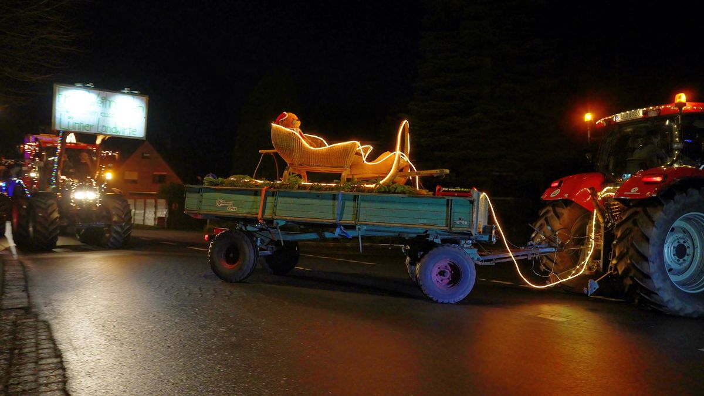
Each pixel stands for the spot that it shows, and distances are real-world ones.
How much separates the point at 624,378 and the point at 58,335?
5.64m

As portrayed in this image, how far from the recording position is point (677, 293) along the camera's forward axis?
26.8ft

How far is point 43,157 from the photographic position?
17.5 meters

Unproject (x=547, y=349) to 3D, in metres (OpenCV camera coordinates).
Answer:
(2.02, 1.56, 6.40)

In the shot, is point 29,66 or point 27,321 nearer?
point 27,321

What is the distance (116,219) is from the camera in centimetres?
1667

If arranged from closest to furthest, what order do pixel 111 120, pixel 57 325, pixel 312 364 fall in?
1. pixel 312 364
2. pixel 57 325
3. pixel 111 120

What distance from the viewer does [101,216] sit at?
1678 centimetres

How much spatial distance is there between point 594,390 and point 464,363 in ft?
3.88

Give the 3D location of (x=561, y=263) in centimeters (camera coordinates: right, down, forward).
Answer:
(341, 107, 1013)

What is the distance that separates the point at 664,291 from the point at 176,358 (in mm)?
6111

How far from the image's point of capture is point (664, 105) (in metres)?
9.22

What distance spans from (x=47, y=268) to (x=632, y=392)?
10.7m

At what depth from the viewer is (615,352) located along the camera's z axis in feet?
20.6

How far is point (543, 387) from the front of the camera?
521 cm

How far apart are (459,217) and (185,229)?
27721 mm

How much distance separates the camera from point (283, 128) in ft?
32.6

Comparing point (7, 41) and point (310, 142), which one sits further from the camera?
point (7, 41)

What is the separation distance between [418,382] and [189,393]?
190cm

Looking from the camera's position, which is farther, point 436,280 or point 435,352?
point 436,280

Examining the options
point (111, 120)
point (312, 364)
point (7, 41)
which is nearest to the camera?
point (312, 364)

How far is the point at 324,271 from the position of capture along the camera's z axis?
12188 millimetres

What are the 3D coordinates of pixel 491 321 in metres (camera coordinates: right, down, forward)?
(1.74, 1.53, 7.70)
